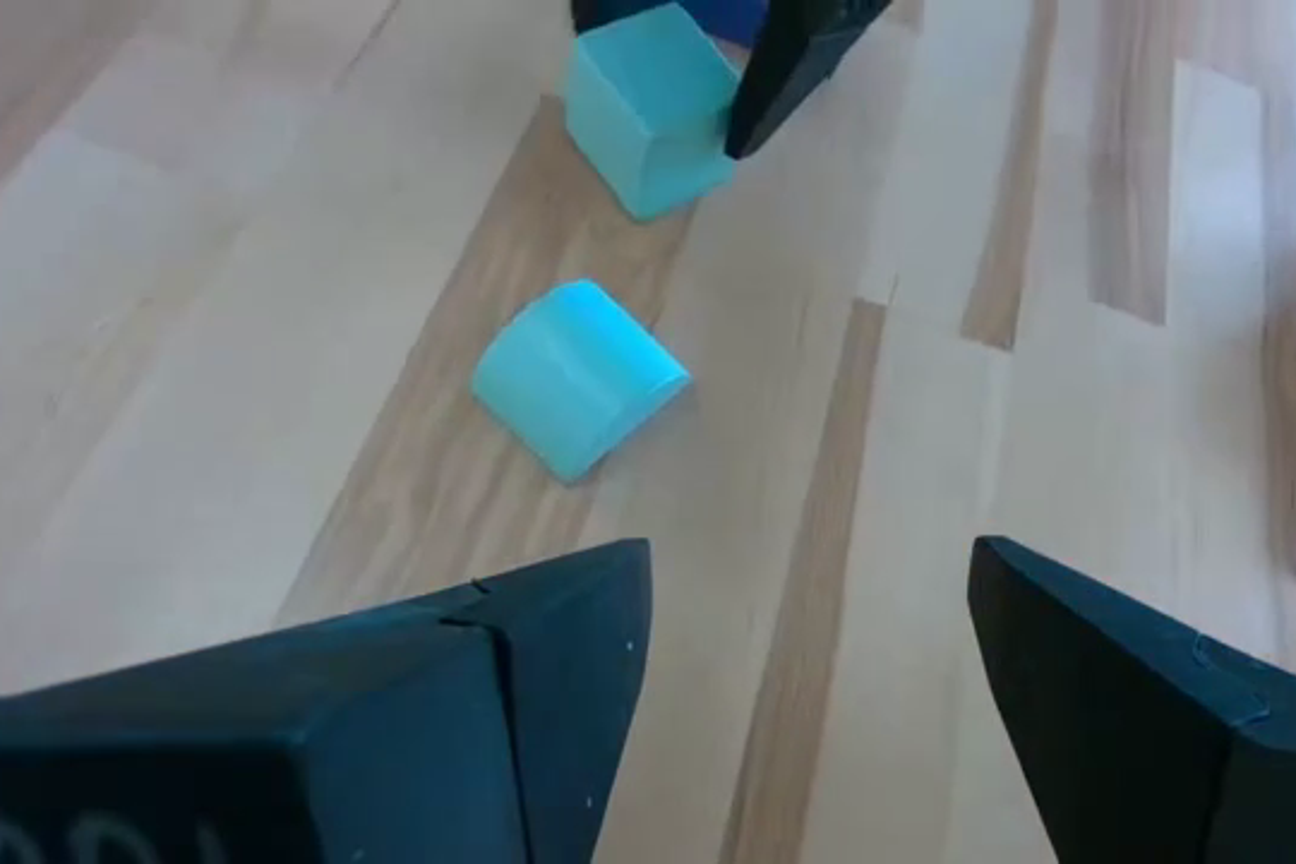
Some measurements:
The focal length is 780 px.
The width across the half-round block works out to four centimetres.
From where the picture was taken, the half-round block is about sixteen centimetres away.
